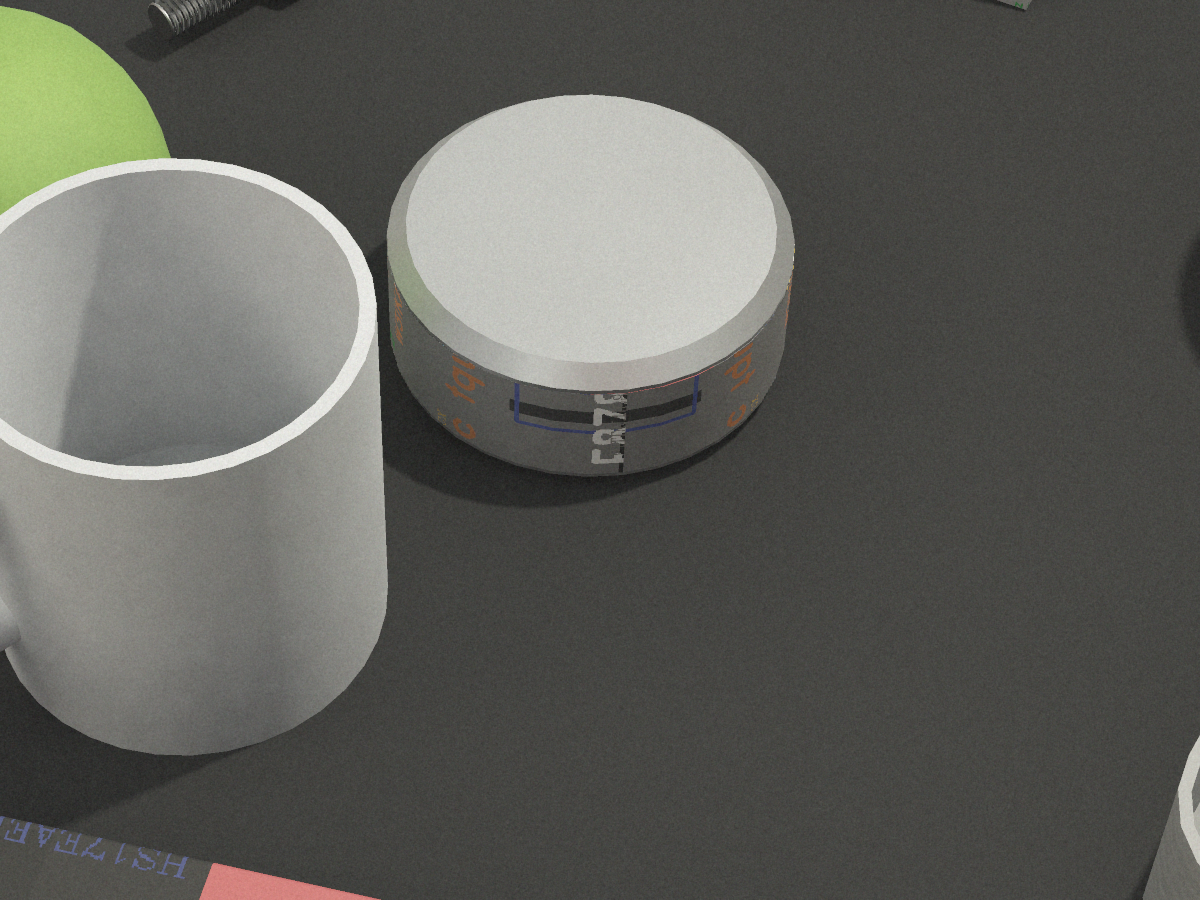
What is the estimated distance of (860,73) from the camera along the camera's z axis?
70.0cm

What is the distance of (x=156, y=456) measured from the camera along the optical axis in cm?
61.4

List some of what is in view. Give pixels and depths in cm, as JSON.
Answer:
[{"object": "can", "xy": [589, 284], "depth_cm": 60.7}]

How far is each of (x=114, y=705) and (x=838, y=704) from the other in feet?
0.460

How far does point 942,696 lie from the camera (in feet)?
1.925

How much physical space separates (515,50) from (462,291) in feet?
0.379

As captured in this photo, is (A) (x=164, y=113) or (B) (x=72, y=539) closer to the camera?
(B) (x=72, y=539)

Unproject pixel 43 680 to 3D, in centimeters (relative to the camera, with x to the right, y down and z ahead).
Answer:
(-10.6, 4.4, 57.0)

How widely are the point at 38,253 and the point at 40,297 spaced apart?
0.037 ft

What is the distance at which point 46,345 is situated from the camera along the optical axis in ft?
1.886

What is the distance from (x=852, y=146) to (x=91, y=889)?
10.59 inches

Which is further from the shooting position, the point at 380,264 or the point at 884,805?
the point at 380,264

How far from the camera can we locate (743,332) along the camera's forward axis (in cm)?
60.3

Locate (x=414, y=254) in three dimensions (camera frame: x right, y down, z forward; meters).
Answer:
(-0.038, -0.040, 0.611)

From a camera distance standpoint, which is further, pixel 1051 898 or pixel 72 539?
pixel 1051 898

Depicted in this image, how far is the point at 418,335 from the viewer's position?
1.997 feet

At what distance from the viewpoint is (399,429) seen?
62.6 centimetres

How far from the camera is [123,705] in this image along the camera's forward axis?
0.561 meters
